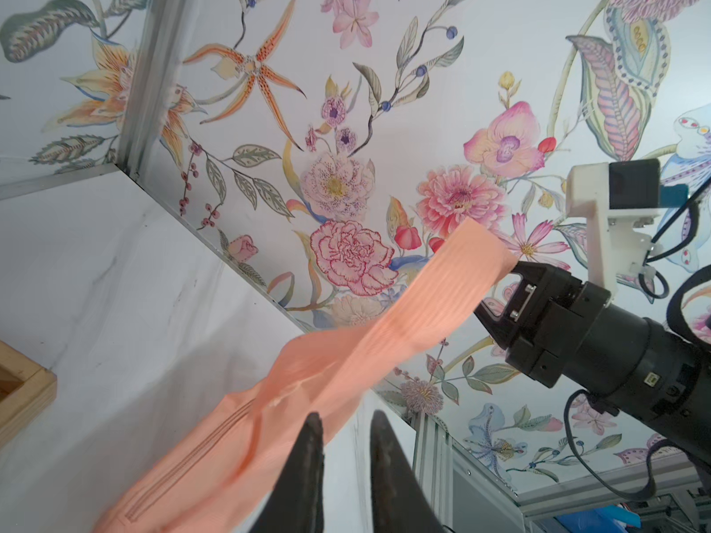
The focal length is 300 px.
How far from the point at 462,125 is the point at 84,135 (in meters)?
0.565

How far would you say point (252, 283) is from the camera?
60.1 cm

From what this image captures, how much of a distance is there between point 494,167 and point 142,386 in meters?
0.506

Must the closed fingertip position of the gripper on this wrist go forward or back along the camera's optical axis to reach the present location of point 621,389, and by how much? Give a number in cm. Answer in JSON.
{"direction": "forward", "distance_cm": 8.9}

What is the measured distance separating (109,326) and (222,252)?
0.822ft

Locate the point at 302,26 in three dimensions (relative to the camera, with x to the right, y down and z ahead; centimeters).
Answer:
(-7.0, -29.5, 38.6)

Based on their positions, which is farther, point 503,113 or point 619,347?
point 503,113

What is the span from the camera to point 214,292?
47.9 cm

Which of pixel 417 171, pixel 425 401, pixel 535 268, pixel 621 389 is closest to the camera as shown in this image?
pixel 621 389

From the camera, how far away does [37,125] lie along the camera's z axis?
1.267 feet

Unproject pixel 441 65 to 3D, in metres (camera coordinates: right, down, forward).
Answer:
(0.105, -0.232, 0.366)

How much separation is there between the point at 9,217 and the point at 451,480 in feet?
2.544

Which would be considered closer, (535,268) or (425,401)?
(535,268)

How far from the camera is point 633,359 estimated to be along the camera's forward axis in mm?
184

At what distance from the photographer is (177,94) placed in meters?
0.473

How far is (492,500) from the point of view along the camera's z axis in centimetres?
60.9

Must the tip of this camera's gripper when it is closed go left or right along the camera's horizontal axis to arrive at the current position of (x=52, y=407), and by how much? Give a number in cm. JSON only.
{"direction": "left", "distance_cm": 29.9}

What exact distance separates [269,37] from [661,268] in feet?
1.954

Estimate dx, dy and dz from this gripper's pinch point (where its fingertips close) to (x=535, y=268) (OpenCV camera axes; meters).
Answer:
(0.132, -0.047, 0.124)

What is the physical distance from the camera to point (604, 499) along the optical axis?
0.563 m

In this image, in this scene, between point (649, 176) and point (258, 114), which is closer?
point (649, 176)

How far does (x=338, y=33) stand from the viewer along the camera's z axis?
379mm

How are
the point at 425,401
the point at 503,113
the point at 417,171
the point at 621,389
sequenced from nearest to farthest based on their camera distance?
the point at 621,389, the point at 503,113, the point at 417,171, the point at 425,401

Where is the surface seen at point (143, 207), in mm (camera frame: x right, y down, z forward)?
(-352, -91, 485)

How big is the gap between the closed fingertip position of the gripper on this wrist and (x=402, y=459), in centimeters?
2.7

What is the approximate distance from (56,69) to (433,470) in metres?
0.803

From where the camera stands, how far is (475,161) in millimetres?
403
